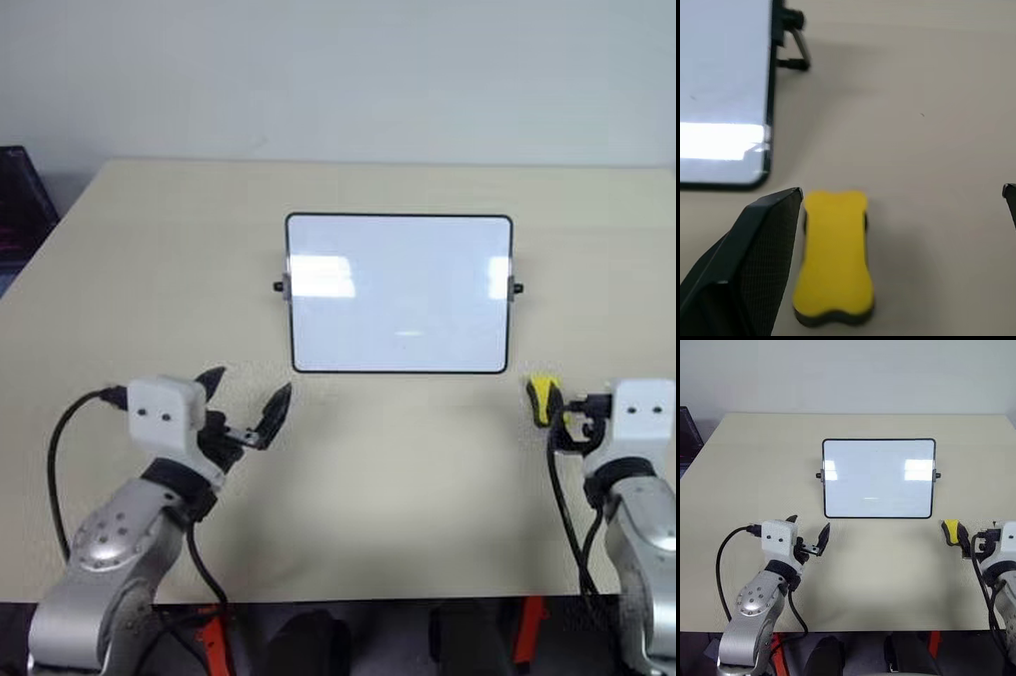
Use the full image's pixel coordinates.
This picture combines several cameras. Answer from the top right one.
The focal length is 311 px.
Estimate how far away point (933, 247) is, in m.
0.185
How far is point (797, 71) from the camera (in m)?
0.291
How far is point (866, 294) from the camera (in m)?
0.151
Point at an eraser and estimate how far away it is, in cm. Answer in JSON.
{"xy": [833, 253], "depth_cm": 16.3}
